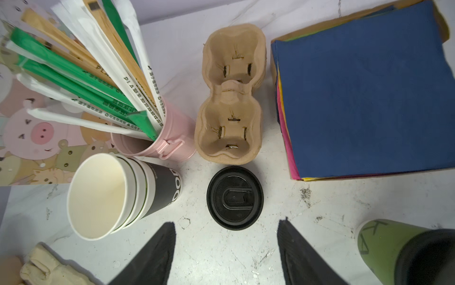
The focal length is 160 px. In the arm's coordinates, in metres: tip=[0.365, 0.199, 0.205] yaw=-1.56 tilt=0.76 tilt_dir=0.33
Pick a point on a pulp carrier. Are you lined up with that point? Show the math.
Pulp carrier: pixel (231, 98)
Going straight down, the gripper lands at: (255, 203)
Error right in the picture ≈ -0.029 m
Error up in the picture ≈ 0.147 m
Picture right, in the arm's axes = (cos(yaw), sin(yaw)) = (cos(-1.56), sin(-1.56)) = (0.011, -1.000)
Picture up, in the arm's axes = (-sin(yaw), cos(yaw)) = (1.000, 0.011)
Move = error right * picture right + error up * picture up = -0.029 * (0.011, -1.000) + 0.147 * (1.000, 0.011) = (0.147, 0.031) m
Goal = tip + move = (0.365, 0.199) + (0.147, 0.031) = (0.512, 0.230) m
Distance to move = sqrt(0.147^2 + 0.031^2) = 0.150 m
Lined up (within 0.02 m)? 0.150 >= 0.02, so no
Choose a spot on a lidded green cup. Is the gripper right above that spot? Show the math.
Lidded green cup: pixel (384, 249)
Going straight down, the gripper lands at: (255, 203)
Error right in the picture ≈ 0.133 m
Error up in the picture ≈ -0.034 m
Picture right, in the arm's axes = (cos(yaw), sin(yaw)) = (cos(-1.56), sin(-1.56)) = (0.011, -1.000)
Picture up, in the arm's axes = (-sin(yaw), cos(yaw)) = (1.000, 0.011)
Move = error right * picture right + error up * picture up = 0.133 * (0.011, -1.000) + (-0.034) * (1.000, 0.011) = (-0.033, -0.133) m
Goal = tip + move = (0.365, 0.199) + (-0.033, -0.133) = (0.332, 0.066) m
Distance to move = sqrt((-0.033)^2 + (-0.133)^2) = 0.137 m
Lined up (within 0.02 m)? 0.137 >= 0.02, so no
